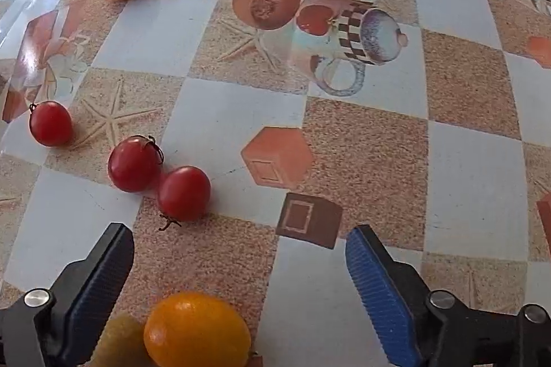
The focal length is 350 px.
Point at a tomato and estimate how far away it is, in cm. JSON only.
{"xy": [135, 161], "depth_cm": 13.8}
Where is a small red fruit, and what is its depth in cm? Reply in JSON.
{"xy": [185, 189], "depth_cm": 13.2}
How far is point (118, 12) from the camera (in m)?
0.211
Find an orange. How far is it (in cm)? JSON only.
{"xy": [194, 335], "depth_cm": 9.9}
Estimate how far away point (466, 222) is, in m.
0.130
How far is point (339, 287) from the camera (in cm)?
12.6
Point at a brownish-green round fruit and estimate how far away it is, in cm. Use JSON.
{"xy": [119, 355], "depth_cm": 10.2}
